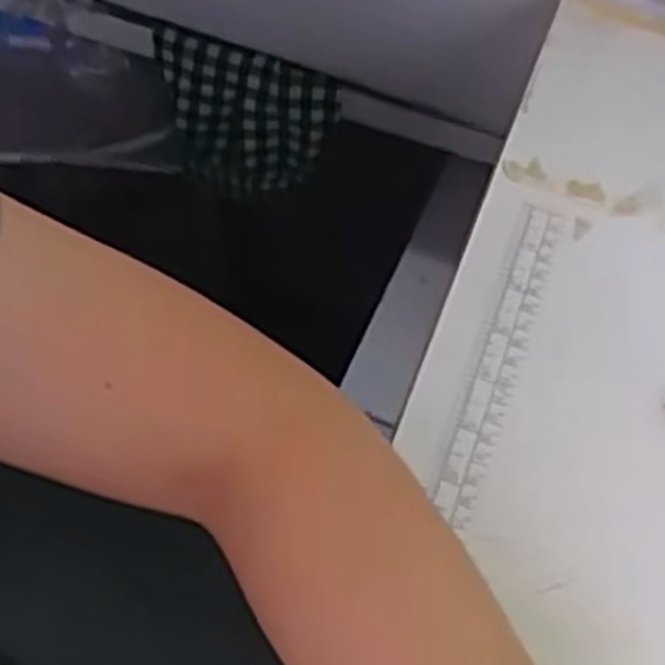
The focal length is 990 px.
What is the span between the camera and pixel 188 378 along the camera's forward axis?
328mm

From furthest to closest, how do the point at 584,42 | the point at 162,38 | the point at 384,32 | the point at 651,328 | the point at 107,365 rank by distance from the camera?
the point at 162,38, the point at 384,32, the point at 584,42, the point at 651,328, the point at 107,365

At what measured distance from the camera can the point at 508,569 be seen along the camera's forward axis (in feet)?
1.24

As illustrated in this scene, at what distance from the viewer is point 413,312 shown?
0.74 m

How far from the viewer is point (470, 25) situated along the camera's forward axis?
23.97 inches

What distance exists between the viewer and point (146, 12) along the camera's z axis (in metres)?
0.70

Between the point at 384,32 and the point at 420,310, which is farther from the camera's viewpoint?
the point at 420,310

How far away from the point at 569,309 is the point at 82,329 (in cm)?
22.1

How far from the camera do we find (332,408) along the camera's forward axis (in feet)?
1.13

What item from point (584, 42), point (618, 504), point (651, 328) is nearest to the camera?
point (618, 504)

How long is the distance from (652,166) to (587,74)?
0.08 meters

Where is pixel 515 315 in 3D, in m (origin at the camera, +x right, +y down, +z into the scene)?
(0.081, -0.008, 0.433)

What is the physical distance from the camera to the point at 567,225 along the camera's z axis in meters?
0.47

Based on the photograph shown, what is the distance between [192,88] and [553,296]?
394 millimetres

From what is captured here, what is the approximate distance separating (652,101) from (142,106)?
1.461ft

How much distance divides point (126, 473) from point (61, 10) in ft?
1.60

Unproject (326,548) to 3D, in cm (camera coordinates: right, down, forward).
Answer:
(-0.2, 7.2, 33.2)

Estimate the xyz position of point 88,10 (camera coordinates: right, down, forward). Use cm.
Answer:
(-17.4, -23.0, 71.7)

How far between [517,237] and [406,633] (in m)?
0.21

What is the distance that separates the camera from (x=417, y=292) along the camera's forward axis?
74.5cm

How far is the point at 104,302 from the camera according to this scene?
0.33 meters

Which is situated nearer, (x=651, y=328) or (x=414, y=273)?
(x=651, y=328)

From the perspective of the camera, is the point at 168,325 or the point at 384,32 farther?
the point at 384,32
